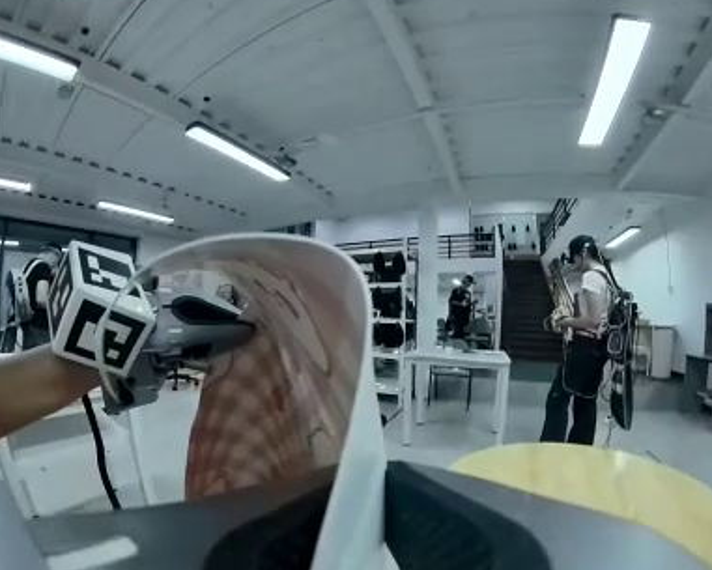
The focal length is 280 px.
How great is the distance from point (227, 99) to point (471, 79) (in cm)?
195.7

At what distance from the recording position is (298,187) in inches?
143.77

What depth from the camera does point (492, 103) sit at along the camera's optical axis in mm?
1953

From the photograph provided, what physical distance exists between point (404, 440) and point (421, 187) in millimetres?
2993

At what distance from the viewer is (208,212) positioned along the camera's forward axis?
4.873 meters

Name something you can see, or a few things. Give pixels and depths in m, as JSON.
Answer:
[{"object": "yellow disc", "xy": [628, 496], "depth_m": 0.291}]

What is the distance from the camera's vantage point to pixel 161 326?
24.6 cm

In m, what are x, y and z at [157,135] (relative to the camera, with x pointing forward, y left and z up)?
(2.575, 2.052, 1.580)

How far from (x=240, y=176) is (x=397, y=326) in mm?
2803

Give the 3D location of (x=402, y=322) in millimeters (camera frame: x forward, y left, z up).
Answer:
(3101, -513, -408)

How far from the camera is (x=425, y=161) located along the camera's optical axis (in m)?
3.114

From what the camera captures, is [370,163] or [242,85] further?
[370,163]

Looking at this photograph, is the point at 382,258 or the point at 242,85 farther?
the point at 382,258

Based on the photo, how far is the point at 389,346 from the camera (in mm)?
3182

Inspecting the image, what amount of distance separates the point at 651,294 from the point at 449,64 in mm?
4508

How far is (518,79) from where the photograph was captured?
1718 millimetres

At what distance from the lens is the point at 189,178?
3.631 meters

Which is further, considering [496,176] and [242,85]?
[496,176]
